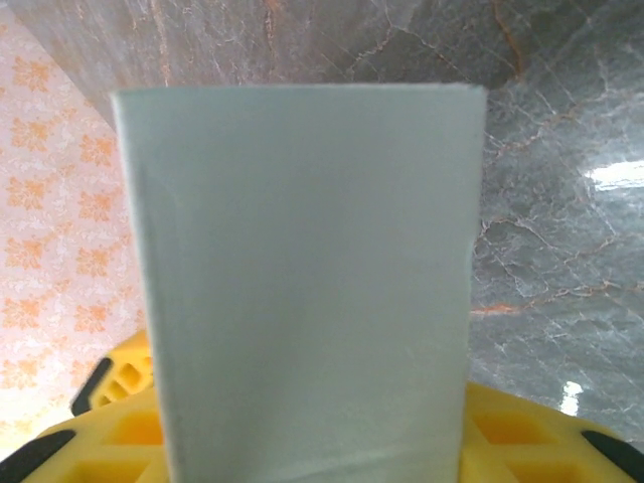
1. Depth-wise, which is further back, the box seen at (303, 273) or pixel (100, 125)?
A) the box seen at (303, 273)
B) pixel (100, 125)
B
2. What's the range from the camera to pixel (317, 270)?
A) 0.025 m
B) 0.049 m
B
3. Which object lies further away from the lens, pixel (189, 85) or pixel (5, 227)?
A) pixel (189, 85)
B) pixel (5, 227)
B
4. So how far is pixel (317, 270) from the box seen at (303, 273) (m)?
0.002 m
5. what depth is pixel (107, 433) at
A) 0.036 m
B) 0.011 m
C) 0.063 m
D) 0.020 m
C
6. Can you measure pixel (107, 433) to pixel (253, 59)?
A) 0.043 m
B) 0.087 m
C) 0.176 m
C
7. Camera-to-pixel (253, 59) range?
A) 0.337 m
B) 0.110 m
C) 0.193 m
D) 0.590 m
C
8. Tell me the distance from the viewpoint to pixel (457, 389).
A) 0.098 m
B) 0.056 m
B
